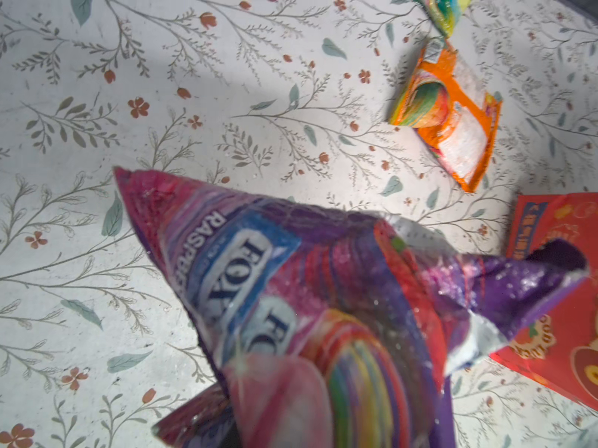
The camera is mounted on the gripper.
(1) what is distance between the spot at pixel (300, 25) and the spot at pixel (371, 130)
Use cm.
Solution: 13.0 cm
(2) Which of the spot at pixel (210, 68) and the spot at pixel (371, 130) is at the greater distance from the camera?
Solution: The spot at pixel (371, 130)
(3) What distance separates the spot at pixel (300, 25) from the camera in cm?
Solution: 27.2 cm
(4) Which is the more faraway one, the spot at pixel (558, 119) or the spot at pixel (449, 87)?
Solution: The spot at pixel (558, 119)
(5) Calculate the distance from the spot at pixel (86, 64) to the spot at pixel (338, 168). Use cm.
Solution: 23.5 cm
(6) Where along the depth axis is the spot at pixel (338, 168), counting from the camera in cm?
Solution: 27.3 cm
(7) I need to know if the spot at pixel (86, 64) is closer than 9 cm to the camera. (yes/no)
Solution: No
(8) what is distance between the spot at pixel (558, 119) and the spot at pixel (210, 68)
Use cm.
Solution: 52.2 cm
